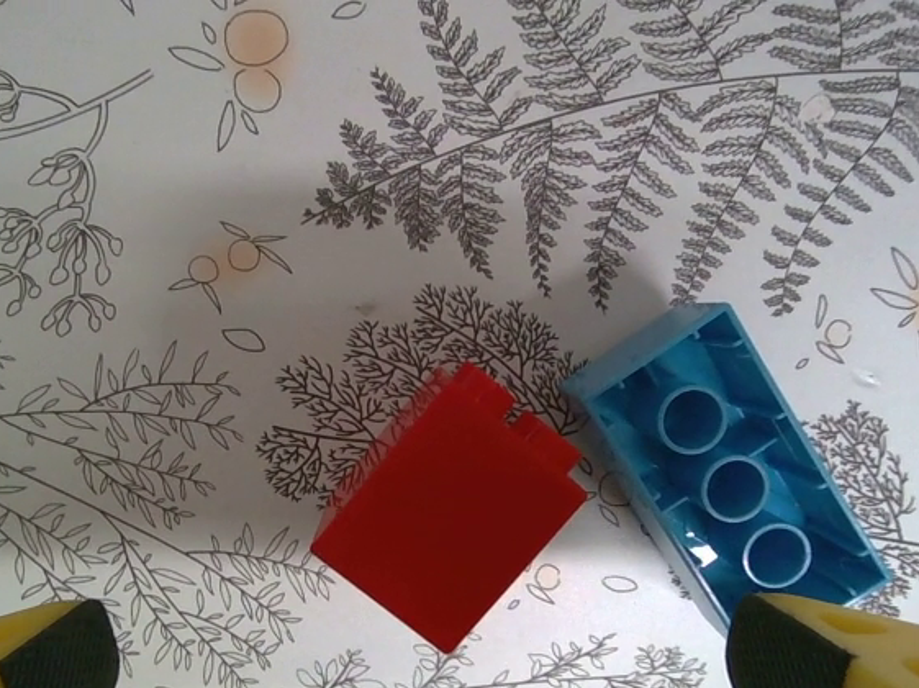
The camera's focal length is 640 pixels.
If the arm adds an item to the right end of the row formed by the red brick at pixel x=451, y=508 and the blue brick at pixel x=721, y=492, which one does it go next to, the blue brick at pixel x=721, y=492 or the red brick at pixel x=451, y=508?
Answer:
The blue brick
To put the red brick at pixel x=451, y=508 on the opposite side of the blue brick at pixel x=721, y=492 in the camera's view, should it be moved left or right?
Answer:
Right
